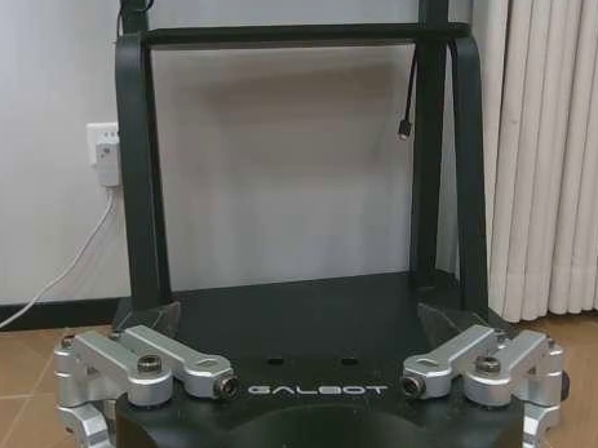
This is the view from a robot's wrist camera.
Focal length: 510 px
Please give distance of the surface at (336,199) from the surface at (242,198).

0.198m

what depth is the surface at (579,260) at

1.022m

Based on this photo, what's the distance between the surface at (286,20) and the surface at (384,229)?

0.478m

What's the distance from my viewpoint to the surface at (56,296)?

1.041m

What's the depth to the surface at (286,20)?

0.941m

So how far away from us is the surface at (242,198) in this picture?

1.035m

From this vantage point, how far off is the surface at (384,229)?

1.103m

